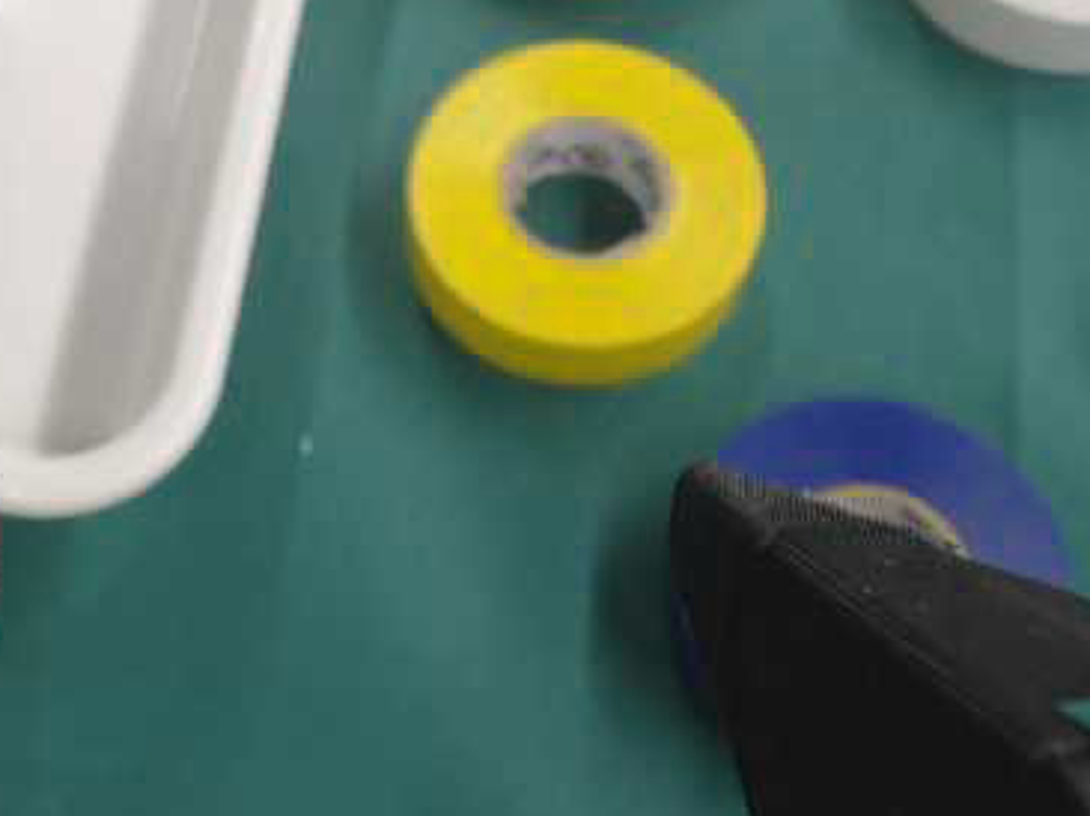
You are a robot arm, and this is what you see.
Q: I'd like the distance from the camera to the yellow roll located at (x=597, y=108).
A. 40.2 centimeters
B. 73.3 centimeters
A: A
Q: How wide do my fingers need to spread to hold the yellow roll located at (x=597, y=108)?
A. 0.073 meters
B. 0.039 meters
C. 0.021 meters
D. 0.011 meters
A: A
